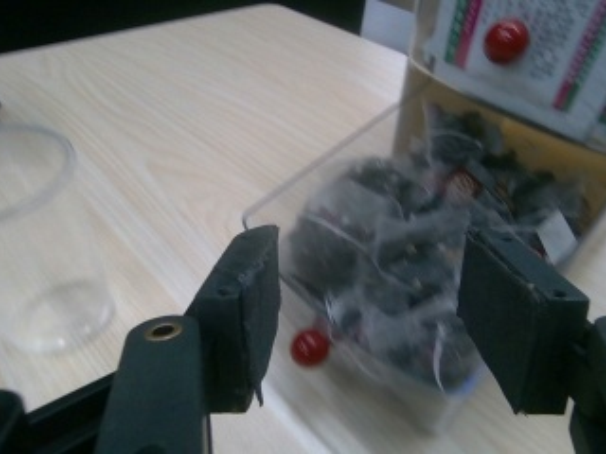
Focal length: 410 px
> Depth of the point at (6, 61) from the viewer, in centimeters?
The point at (6, 61) sits about 44.9 centimeters away.
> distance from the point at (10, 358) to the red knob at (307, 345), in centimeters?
Around 14.9 centimeters, point to point.
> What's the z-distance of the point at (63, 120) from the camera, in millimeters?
It's about 370 millimeters away.
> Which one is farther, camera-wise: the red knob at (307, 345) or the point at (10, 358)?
The point at (10, 358), by depth.
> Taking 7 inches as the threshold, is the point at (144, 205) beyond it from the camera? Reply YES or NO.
YES
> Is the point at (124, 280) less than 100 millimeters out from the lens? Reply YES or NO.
NO
